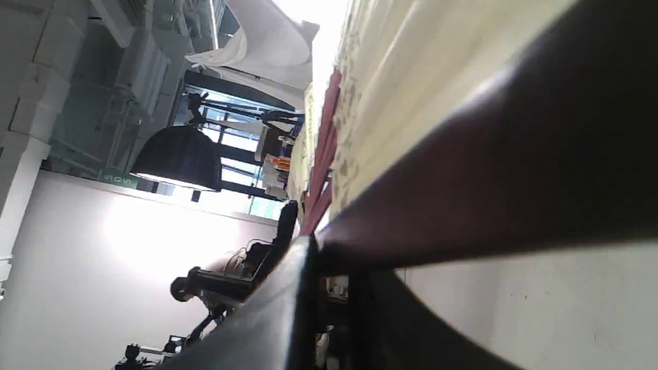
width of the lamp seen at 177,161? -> around 0.60 m
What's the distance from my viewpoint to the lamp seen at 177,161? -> around 3.61 m
